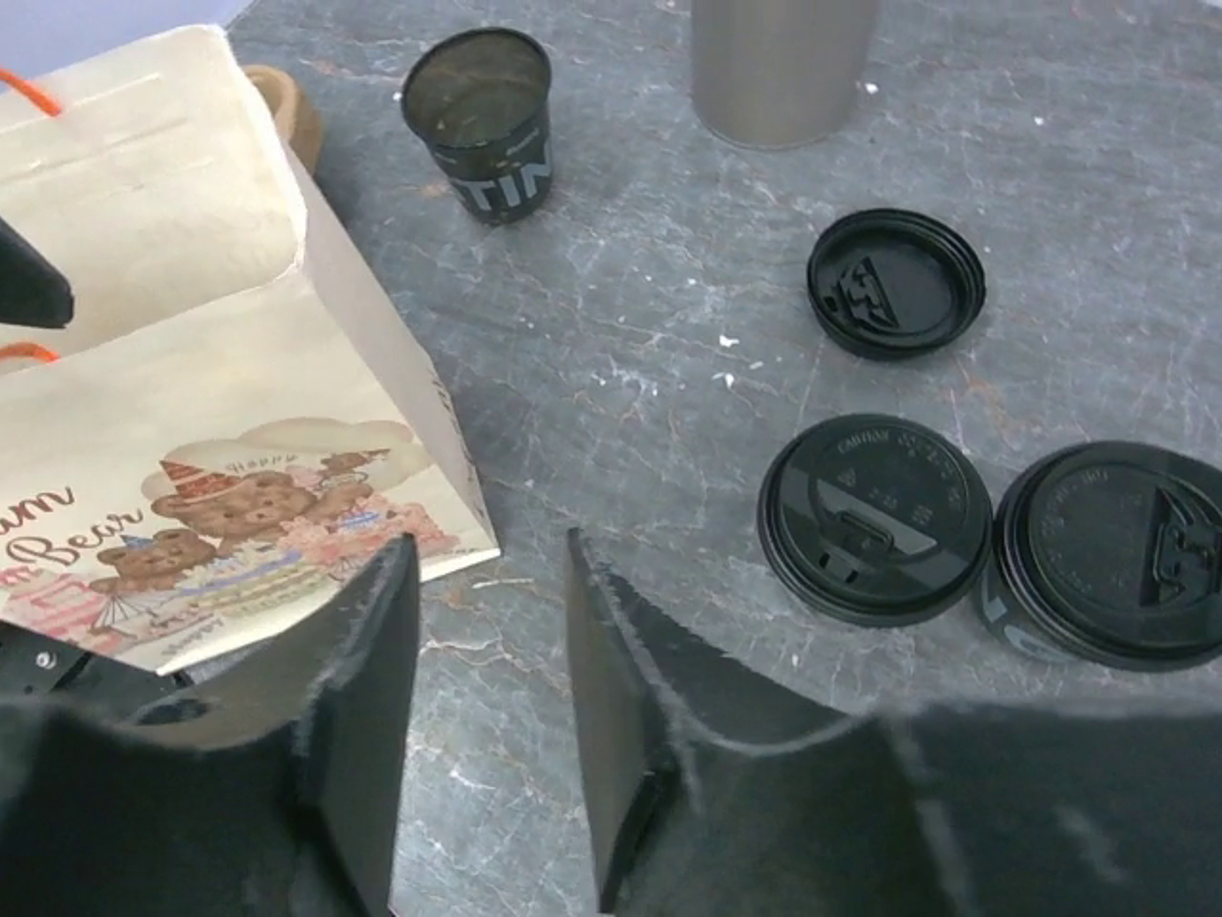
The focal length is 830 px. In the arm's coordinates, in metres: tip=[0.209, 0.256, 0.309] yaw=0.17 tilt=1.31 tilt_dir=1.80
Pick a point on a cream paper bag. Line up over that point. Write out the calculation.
Cream paper bag: at (142, 491)
Spot straight below the gripper: (621, 725)
Gap right in the image ≈ -0.146 m
Gap up in the image ≈ 0.060 m
Image right, in the arm's axes = (cos(yaw), sin(yaw)) = (cos(0.17), sin(0.17)) = (0.986, 0.169)
Image up, in the arm's axes = (-sin(yaw), cos(yaw)) = (-0.169, 0.986)
Move = gap right × image right + gap up × image up = -0.146 × (0.986, 0.169) + 0.060 × (-0.169, 0.986) = (-0.154, 0.034) m
Target = tip + move = (0.209, 0.256) + (-0.154, 0.034) = (0.055, 0.290) m
Length of the move = √((-0.154)² + 0.034²) = 0.158 m
Lined up before moving (within 0.02 m)? 0.158 ≥ 0.02, so no
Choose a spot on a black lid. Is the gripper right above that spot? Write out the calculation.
Black lid: at (871, 505)
Spot straight below the gripper: (621, 725)
Gap right in the image ≈ 0.112 m
Gap up in the image ≈ 0.072 m
Image right, in the arm's axes = (cos(yaw), sin(yaw)) = (cos(0.17), sin(0.17)) = (0.986, 0.169)
Image up, in the arm's axes = (-sin(yaw), cos(yaw)) = (-0.169, 0.986)
Move = gap right × image right + gap up × image up = 0.112 × (0.986, 0.169) + 0.072 × (-0.169, 0.986) = (0.098, 0.090) m
Target = tip + move = (0.209, 0.256) + (0.098, 0.090) = (0.307, 0.346) m
Length of the move = √(0.098² + 0.090²) = 0.133 m
Lined up (within 0.02 m)? 0.133 ≥ 0.02, so no
